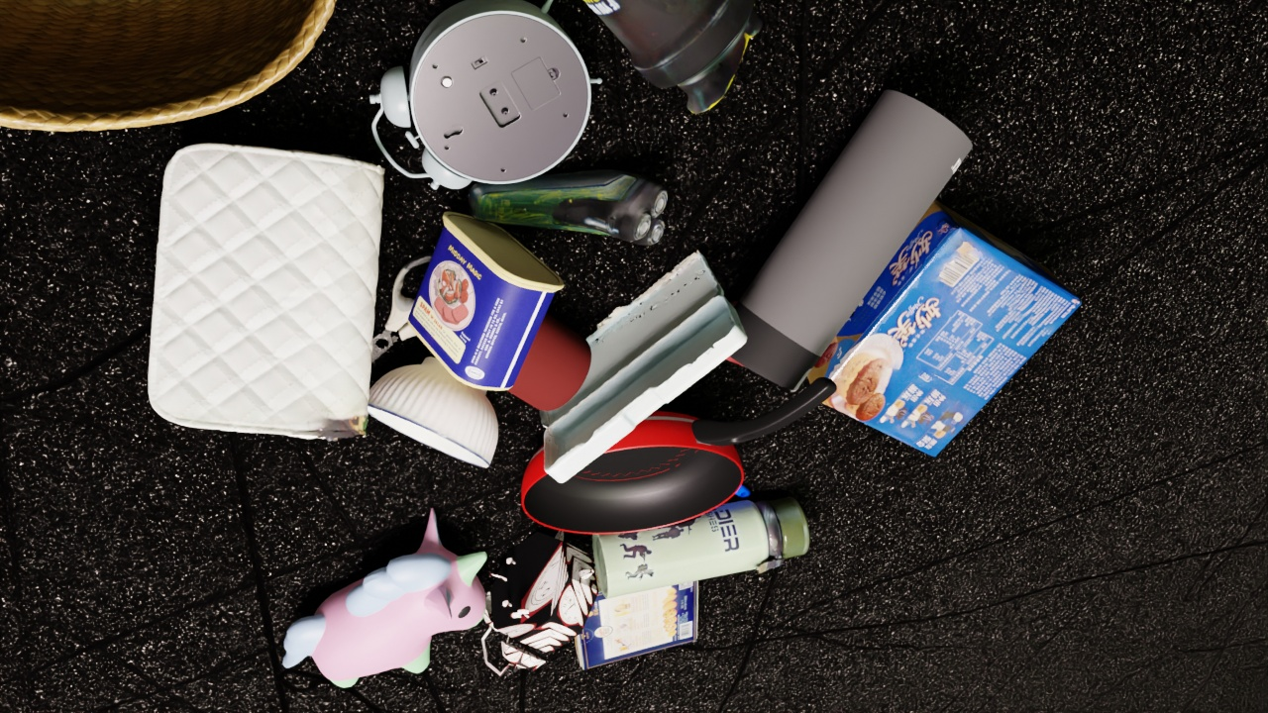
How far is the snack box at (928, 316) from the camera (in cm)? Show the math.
Edge pixels: (1013, 248), (878, 431)
Physical size parallel to the image plane ≈ 21.5 cm
Size in pixels = √((1013 − 878)² + (431 − 248)²) = 227 px
Focal length ≈ 910 px
Distance from the camera = focal length × physical size / size in pixels = 910 × 21.5 / 227 = 86.2 cm
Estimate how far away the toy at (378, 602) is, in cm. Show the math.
Edge pixels: (328, 678), (483, 551)
Physical size parallel to the image plane ≈ 20.0 cm
Size in pixels = √((483 − 328)² + (678 − 551)²) = 200 px
Distance from the camera = focal length × physical size / size in pixels = 910 × 20.0 / 200 = 91.0 cm
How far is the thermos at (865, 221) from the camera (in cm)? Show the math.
Edge pixels: (933, 109), (749, 370)
Physical size parallel to the image plane ≈ 25.9 cm
Size in pixels = √((933 − 749)² + (370 − 109)²) = 319 px
Distance from the camera = focal length × physical size / size in pixels = 910 × 25.9 / 319 = 73.9 cm
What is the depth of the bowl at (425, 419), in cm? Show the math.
Edge pixels: (372, 386), (496, 448)
Physical size parallel to the image plane ≈ 11.7 cm
Size in pixels = √((496 − 372)² + (448 − 386)²) = 139 px
Distance from the camera = focal length × physical size / size in pixels = 910 × 11.7 / 139 = 76.6 cm
